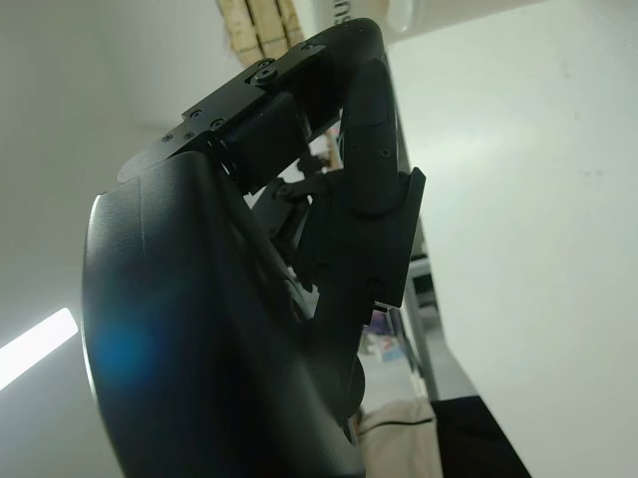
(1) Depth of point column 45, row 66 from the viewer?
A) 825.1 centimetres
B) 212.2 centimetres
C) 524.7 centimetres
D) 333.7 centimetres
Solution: B) 212.2 centimetres
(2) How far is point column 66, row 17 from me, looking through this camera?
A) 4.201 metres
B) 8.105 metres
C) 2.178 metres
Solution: C) 2.178 metres
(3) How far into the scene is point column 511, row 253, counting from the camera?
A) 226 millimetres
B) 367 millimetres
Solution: B) 367 millimetres
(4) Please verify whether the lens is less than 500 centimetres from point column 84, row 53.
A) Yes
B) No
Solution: A) Yes
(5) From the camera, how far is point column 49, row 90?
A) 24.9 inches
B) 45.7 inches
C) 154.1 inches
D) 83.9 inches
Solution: D) 83.9 inches
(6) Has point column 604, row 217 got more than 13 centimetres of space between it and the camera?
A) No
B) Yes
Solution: B) Yes
